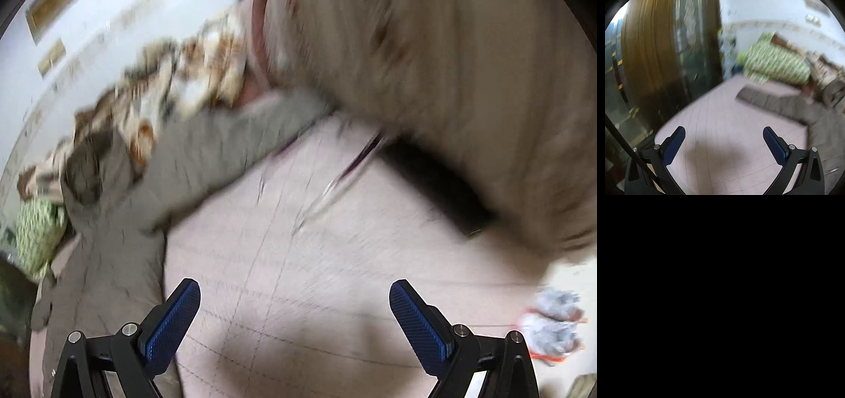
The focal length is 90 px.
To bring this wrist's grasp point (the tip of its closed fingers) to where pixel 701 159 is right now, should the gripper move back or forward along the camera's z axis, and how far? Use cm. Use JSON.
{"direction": "forward", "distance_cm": 9.1}

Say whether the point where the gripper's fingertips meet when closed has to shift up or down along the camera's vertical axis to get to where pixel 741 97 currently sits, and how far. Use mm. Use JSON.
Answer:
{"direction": "up", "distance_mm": 47}

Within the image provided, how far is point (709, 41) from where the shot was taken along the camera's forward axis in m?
0.785

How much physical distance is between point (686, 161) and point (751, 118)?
0.931ft

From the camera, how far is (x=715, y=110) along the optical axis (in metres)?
0.418

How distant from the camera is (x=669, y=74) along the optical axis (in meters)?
0.583

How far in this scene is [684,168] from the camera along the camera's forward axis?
0.623 ft

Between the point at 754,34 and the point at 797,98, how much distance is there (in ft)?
2.586

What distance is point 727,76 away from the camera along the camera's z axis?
3.082 feet

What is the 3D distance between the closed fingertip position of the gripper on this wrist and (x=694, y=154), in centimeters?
18.9

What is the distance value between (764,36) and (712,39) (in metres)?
0.516

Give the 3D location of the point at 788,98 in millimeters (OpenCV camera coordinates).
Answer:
(324, -11, 392)

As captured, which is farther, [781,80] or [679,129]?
[781,80]

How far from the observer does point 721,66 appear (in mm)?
904

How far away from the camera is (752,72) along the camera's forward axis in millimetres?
611

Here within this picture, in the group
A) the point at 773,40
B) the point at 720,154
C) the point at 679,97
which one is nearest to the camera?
the point at 720,154

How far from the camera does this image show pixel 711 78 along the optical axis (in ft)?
3.280

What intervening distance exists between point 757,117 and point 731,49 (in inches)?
29.08

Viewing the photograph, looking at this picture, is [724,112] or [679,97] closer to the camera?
[724,112]

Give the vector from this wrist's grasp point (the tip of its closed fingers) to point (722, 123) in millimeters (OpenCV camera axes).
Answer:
(-8, 53, 216)

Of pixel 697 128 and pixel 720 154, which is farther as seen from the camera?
pixel 697 128

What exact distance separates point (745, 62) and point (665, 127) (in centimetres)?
62.8

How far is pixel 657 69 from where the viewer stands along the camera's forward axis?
47.8 centimetres

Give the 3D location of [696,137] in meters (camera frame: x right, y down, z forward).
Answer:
(-0.099, 0.129, 0.291)

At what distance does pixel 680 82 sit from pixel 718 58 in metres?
0.441

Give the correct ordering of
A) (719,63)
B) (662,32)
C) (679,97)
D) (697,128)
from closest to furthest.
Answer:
1. (697,128)
2. (662,32)
3. (679,97)
4. (719,63)

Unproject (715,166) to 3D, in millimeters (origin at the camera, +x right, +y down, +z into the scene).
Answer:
(-24, 179, 201)
